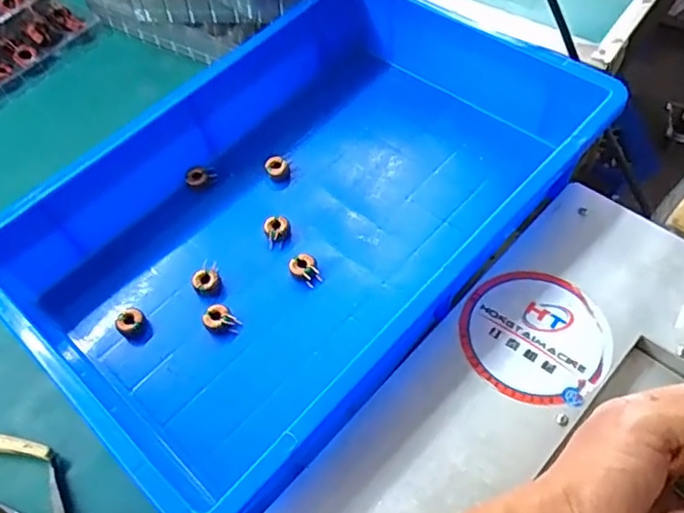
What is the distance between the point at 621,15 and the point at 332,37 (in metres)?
0.32

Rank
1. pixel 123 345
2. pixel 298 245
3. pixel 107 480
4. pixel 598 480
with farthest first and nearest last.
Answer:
pixel 298 245, pixel 123 345, pixel 107 480, pixel 598 480

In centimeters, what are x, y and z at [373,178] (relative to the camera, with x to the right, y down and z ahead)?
(2.9, -7.1, 52.9)

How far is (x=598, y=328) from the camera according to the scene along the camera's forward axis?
0.39 m

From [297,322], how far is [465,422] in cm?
14.9

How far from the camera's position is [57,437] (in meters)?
0.41

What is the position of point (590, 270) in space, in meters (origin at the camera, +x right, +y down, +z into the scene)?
(0.177, 0.010, 0.416)

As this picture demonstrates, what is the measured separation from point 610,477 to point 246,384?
0.806 feet

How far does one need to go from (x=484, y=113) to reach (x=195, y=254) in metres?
0.29

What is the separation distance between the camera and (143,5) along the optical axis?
64.4 cm

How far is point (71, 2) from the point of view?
68.8 cm

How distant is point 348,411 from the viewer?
36.8cm

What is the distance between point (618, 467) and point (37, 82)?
0.68 m

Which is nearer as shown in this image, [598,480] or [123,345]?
[598,480]

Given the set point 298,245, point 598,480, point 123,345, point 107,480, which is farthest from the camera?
point 298,245

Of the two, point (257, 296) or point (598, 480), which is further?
point (257, 296)

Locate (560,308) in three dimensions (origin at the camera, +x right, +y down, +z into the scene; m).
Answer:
(0.151, 0.036, 0.400)

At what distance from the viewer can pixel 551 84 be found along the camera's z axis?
49.0 centimetres

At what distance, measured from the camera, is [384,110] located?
573 millimetres

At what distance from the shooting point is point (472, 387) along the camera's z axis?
372 mm

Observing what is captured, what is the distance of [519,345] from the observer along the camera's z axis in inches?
15.22

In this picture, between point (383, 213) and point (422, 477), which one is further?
point (383, 213)

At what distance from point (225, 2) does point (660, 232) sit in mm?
458
